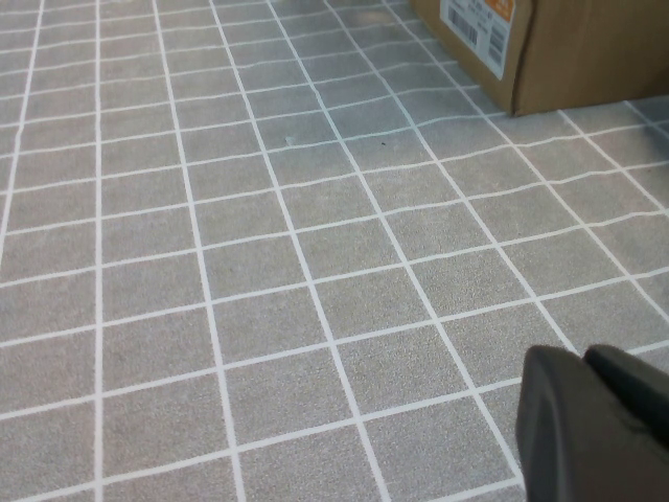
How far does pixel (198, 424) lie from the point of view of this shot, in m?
0.24 meters.

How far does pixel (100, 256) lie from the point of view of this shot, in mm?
317 millimeters.

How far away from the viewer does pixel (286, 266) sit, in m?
0.31 meters.

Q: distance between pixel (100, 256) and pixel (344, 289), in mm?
123 millimeters.

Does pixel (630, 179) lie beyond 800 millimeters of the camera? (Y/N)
N.

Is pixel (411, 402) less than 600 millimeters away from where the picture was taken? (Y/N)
Y.

